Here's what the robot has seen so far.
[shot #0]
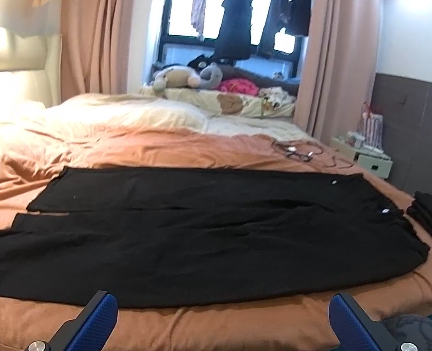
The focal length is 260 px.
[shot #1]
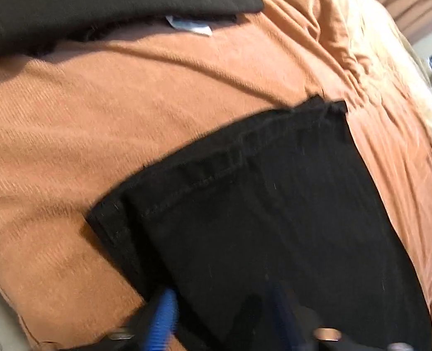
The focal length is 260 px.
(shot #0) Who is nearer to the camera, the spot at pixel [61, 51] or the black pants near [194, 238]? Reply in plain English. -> Closer: the black pants near [194, 238]
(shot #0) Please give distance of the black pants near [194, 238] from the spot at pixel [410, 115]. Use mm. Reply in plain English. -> roughly 1990 mm
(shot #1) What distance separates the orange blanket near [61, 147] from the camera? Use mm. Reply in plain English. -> Around 108 mm.
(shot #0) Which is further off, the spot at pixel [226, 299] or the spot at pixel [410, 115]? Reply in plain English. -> Probably the spot at pixel [410, 115].
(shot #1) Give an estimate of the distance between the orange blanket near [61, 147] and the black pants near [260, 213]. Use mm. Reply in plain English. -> roughly 117 mm
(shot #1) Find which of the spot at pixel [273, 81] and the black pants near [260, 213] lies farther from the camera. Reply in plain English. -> the spot at pixel [273, 81]
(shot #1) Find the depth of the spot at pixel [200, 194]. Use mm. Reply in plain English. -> 135 mm from the camera.
